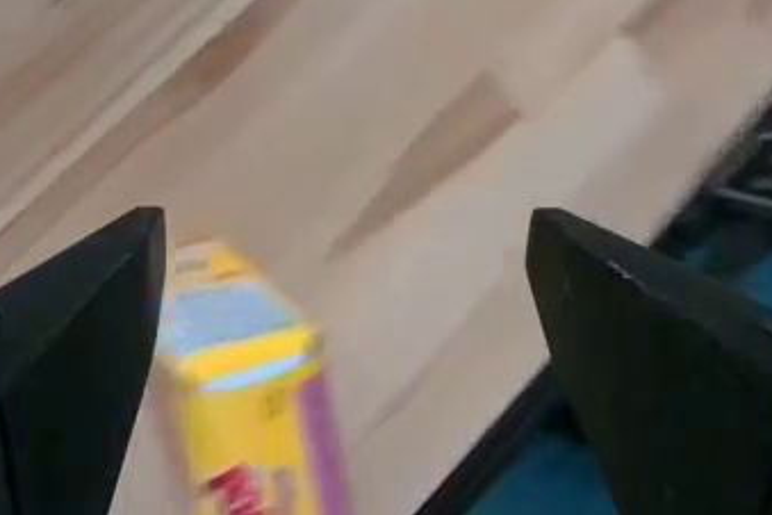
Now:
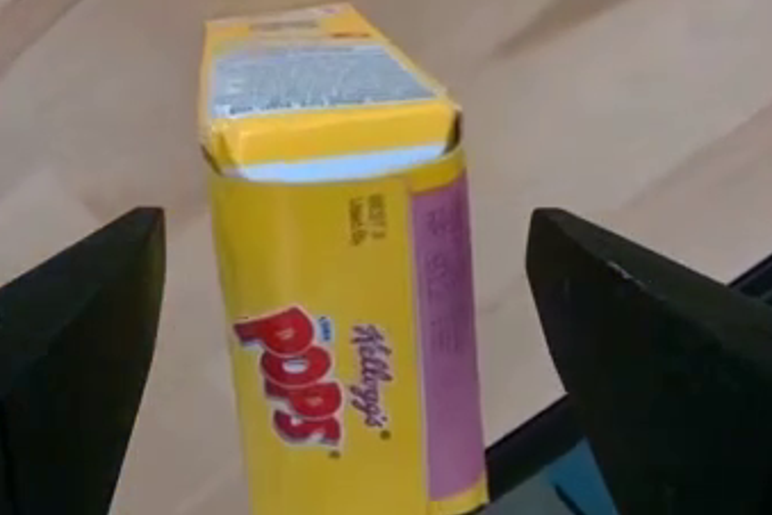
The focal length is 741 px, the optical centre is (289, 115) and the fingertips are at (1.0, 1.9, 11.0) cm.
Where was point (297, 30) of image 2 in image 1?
[193, 273]
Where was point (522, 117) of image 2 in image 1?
[353, 303]
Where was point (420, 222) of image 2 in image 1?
[303, 401]
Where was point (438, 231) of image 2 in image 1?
[313, 406]
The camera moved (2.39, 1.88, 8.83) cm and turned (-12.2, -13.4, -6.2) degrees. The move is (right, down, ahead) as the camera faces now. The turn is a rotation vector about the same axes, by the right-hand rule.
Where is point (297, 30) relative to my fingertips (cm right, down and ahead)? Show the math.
Match in image 1: (193, 273)
Lens distortion: small
With the camera's turn undone = (193, 273) rotated by (12.2, 13.4, 6.2) degrees = (360, 111)
Disparity in y = 111 - 30 = 81 px
Pixels from centre = 111 - 115 = -4 px
Depth = (focal length · move down - pixels from centre · move ahead) / disparity = (741 · 1.88 - (-4) · 8.83) / 81 = (1393.08 - (-35.32)) / 81 = 1428.4 / 81 = 17.6 cm
Right of the camera = (x - centre x) · depth / focal length = (297 - 289) · 17.6 / 741 = 0.2 cm
Down from the camera = (y - centre y) · depth / focal length = (30 - 115) · 17.6 / 741 = -2.0 cm
From the fingertips = (right, down, depth) - fingertips = (0.2, -2.0, 17.6) - (1.0, 1.9, 11.0) = (-0.8, -3.9, 6.6) cm
Between the fingers? no
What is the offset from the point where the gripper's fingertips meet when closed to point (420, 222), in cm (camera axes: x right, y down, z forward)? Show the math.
Match in image 1: (303, 401)
Lens distortion: small
With the camera's turn undone = (303, 401) rotated by (12.2, 13.4, 6.2) degrees = (453, 245)
Disparity in x = 453 - 420 = 33 px
Pixels from centre = 453 - 289 = 164 px
Depth = (focal length · move right - pixels from centre · move ahead) / disparity = (741 · 2.39 - 164 · 8.83) / 33 = (1770.99 - 1448.12) / 33 = 322.87 / 33 = 9.8 cm
Right of the camera = (x - centre x) · depth / focal length = (420 - 289) · 9.8 / 741 = 1.7 cm
Down from the camera = (y - centre y) · depth / focal length = (222 - 115) · 9.8 / 741 = 1.4 cm
From the fingertips = (right, down, depth) - fingertips = (1.7, 1.4, 9.8) - (1.0, 1.9, 11.0) = (0.7, -0.5, -1.2) cm
Between the fingers? yes
